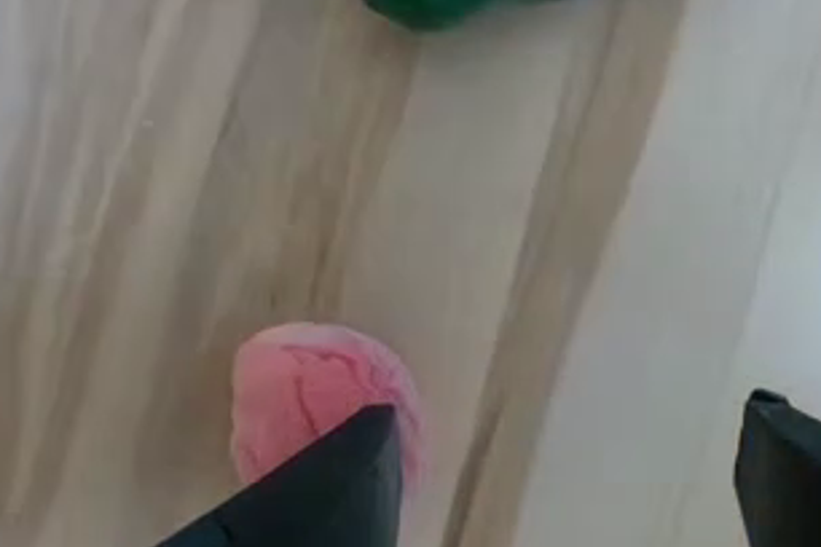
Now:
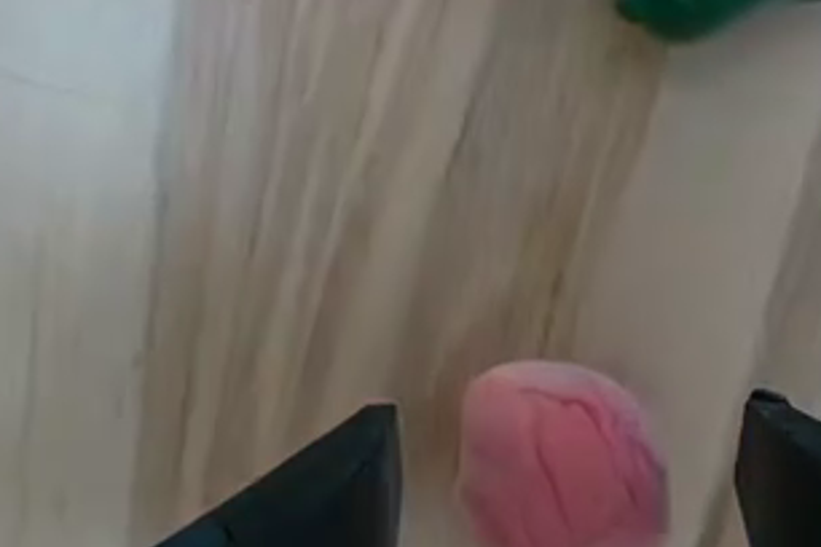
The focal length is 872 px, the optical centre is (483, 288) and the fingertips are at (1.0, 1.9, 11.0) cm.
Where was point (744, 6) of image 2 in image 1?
[478, 4]
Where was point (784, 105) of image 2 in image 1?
[525, 93]
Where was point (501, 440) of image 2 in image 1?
[270, 395]
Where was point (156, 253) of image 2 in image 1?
out of view
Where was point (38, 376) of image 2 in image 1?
out of view
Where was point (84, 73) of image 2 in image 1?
out of view
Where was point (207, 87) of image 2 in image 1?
out of view
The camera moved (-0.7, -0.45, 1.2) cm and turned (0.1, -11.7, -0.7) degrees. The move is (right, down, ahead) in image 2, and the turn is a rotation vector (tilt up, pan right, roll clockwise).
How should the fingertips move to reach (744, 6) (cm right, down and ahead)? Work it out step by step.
Match in image 1: (478, 4)
Lens distortion: small
With the camera's turn undone = (478, 4) rotated by (-0.1, 11.7, 0.7) degrees = (662, 1)
Disparity in x = 662 − 744 = -82 px
Pixels from centre = 662 − 483 = 179 px
Depth = (focal length × move right − pixels from centre × move ahead) / disparity = (872 × (-0.7) − 179 × 1.2) / (-82) = (-610.4 − 214.8) / (-82) = -825.2 / (-82) = 10.1 cm
Right of the camera = (x − centre x) × depth / focal length = (744 − 483) × 10.1 / 872 = 3.0 cm
Down from the camera = (y − centre y) × depth / focal length = (6 − 288) × 10.1 / 872 = -3.3 cm
From the fingertips = (right, down, depth) − fingertips = (3.0, -3.3, 10.1) − (1.0, 1.9, 11.0) = (2.0, -5.2, -0.9) cm
Between the fingers? no
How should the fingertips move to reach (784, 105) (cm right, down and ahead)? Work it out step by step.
Match in image 1: (525, 93)
Lens distortion: small
With the camera's turn undone = (525, 93) rotated by (-0.1, 11.7, 0.7) degrees = (710, 90)
Disparity in x = 710 − 784 = -74 px
Pixels from centre = 710 − 483 = 227 px
Depth = (focal length × move right − pixels from centre × move ahead) / disparity = (872 × (-0.7) − 227 × 1.2) / (-74) = (-610.4 − 272.4) / (-74) = -882.8 / (-74) = 11.9 cm
Right of the camera = (x − centre x) × depth / focal length = (784 − 483) × 11.9 / 872 = 4.1 cm
Down from the camera = (y − centre y) × depth / focal length = (105 − 288) × 11.9 / 872 = -2.5 cm
From the fingertips = (right, down, depth) − fingertips = (4.1, -2.5, 11.9) − (1.0, 1.9, 11.0) = (3.1, -4.4, 0.9) cm
Between the fingers? no
